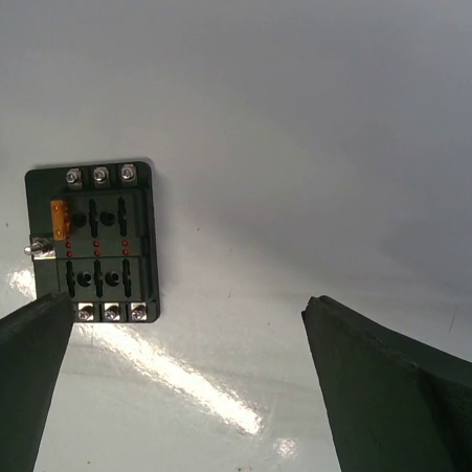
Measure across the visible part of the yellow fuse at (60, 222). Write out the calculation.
Physical size ≈ 1.9 cm
Endpoints: (58, 200), (62, 240)
Size in the image = sqrt((62 - 58)^2 + (240 - 200)^2) = 40 px
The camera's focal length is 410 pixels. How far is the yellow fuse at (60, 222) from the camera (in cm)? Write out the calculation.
Distance = focal length * physical size / size in the image = 410 * 1.9 / 40 = 19.5 cm
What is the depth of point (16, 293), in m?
0.240
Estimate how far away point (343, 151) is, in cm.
19.7
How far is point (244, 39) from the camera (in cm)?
19.9
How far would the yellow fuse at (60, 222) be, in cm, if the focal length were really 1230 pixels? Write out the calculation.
Distance = focal length * physical size / size in the image = 1230 * 1.9 / 40 = 58.4 cm
